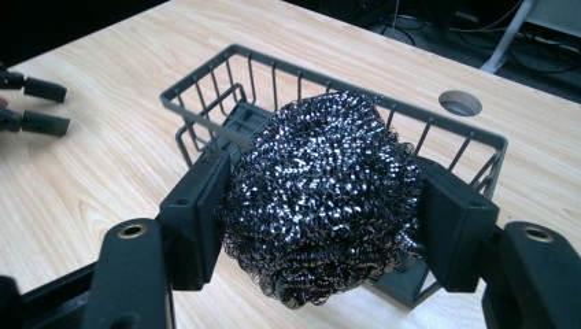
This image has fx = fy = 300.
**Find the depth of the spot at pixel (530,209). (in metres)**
~0.270 m

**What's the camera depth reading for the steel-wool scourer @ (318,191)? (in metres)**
~0.064 m

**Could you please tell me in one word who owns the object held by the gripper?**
Unknown

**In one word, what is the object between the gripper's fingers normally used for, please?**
Scrubbing

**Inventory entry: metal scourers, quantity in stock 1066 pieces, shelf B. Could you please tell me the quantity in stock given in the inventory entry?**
1066 pieces

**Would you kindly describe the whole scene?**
A gripper with dark fingers is holding a shiny, curly metal scourer above a table with a light wood-grain surface. Behind it is a dark wire basket, and there is a round hole in the tabletop nearby. Another pair of dark gripper-like tips is visible at the left edge, and some cables can be seen in the background.

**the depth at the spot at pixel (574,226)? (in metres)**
~0.259 m

